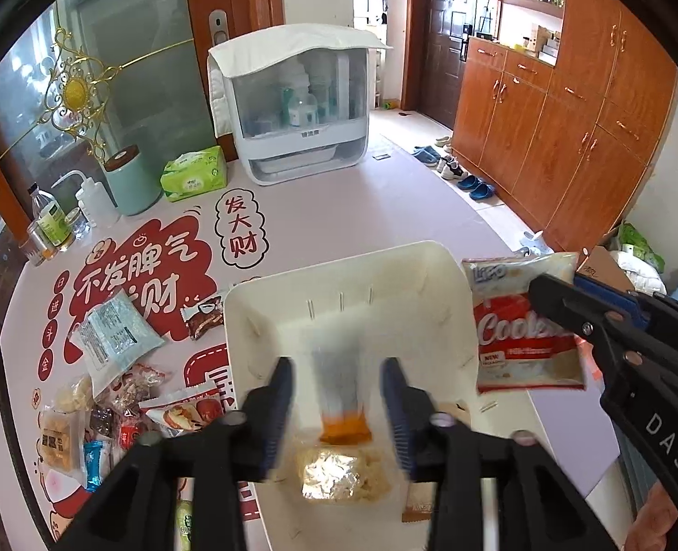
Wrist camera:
Q1. Need depth of pixel (413,69) from the camera. Round it.
A1. approximately 2.3 m

Q2. Along the camera's viewing axis, how much farther is pixel (393,118) than pixel (439,252)? Round it.
A2. approximately 2.2 m

Q3. At what distance from the camera does pixel (226,179) appear? Round it.
A3. approximately 0.5 m

Q4. how far away is pixel (450,98) from the camera in this shot
Round it.
A4. approximately 2.2 m

Q5. the depth at pixel (344,270)? Round it.
A5. approximately 0.3 m

